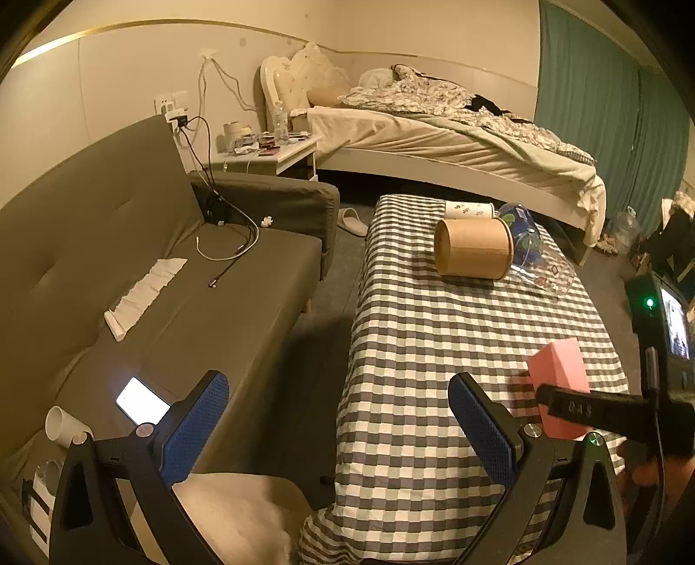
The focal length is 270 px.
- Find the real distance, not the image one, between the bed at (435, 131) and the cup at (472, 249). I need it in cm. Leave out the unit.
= 118.0
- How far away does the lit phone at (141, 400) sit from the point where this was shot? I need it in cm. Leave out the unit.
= 38.8
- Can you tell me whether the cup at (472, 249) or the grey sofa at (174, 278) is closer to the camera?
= cup
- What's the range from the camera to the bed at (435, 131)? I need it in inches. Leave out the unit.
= 43.3
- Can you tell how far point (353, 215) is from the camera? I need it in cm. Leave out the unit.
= 141.1
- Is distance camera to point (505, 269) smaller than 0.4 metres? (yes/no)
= yes
